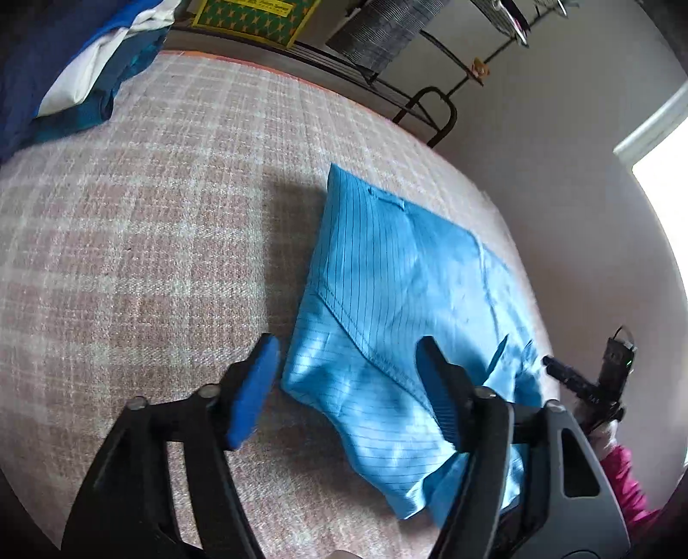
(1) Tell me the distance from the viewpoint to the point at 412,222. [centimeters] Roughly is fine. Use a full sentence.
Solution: The estimated depth of the point at 412,222 from the camera is 24 cm.
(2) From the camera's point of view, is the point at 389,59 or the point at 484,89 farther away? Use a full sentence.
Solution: Between the point at 389,59 and the point at 484,89, the one that lies farther from the camera is the point at 484,89.
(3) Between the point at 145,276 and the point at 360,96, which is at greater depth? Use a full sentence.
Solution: Measured from the camera, the farther of the point at 145,276 and the point at 360,96 is the point at 360,96.
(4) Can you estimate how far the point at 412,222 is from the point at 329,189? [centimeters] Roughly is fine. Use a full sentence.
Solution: From the point at 329,189 to the point at 412,222 it is 8 cm.
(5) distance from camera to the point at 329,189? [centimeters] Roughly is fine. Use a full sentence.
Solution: From where the picture was taken, the point at 329,189 is about 22 cm away.
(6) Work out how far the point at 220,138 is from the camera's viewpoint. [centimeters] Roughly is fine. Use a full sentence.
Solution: Seen from the camera, the point at 220,138 lies at a depth of 21 cm.
